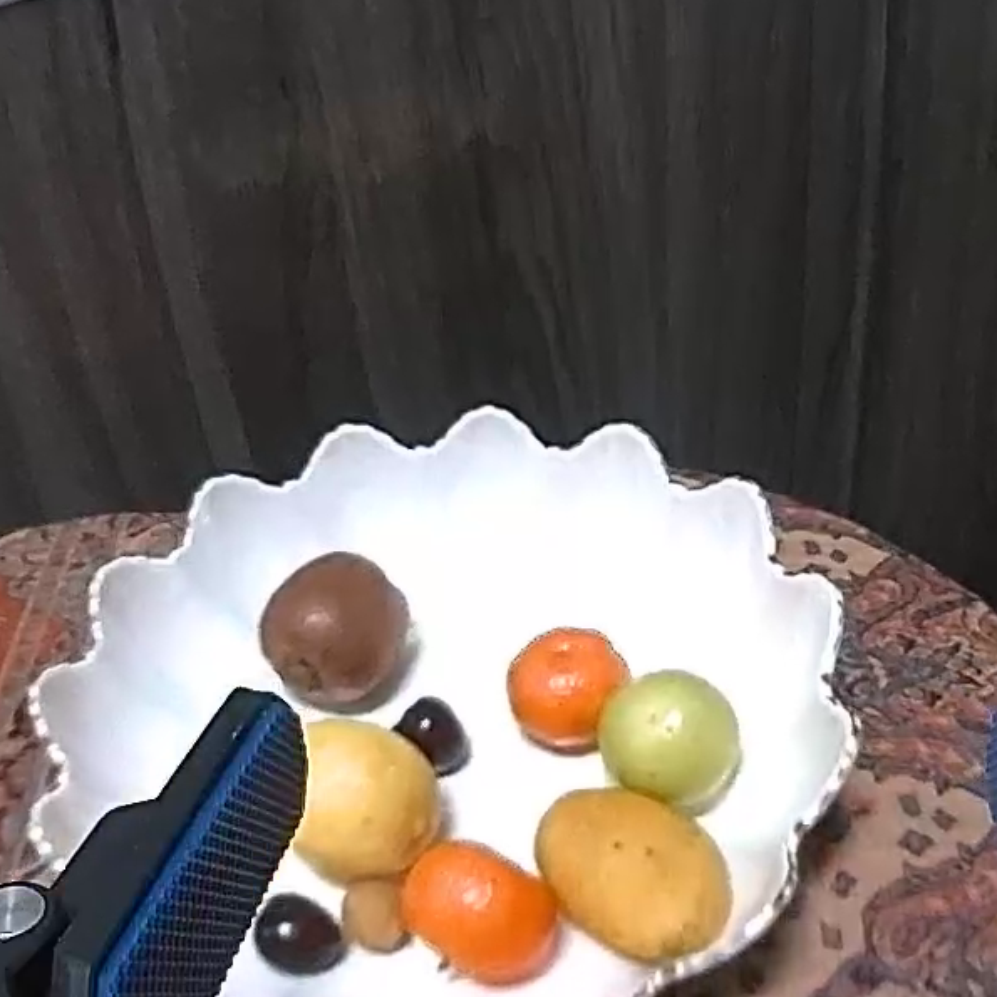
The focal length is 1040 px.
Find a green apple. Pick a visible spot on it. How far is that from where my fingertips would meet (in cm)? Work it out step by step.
Where the fingertips would meet: pixel (652, 698), depth ≈ 12.9 cm
Green apple: pixel (669, 738), depth ≈ 32.2 cm
Forward = object depth − fingertip depth = 32.2 − 12.9 = 19.3 cm
Right of the fingertips ≈ 0.7 cm
Down from the fingertips ≈ 6.8 cm
Straight-line distance = √(forward² + right² + down²) = √(19.3² + 0.7² + 6.8²) = 20.5 cm
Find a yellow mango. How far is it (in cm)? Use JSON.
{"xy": [632, 870], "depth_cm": 28.3}
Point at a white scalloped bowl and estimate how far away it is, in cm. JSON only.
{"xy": [496, 451], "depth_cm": 44.2}
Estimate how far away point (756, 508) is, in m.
0.387
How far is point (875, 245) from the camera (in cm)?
66.3
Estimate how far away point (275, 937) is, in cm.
27.9
